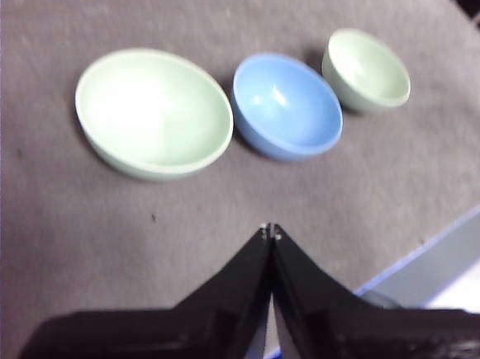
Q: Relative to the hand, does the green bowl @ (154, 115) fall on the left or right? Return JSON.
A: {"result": "left"}
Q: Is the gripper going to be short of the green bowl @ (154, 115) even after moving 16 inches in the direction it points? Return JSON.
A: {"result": false}
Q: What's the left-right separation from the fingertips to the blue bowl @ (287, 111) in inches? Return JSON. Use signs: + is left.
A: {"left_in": -0.8}
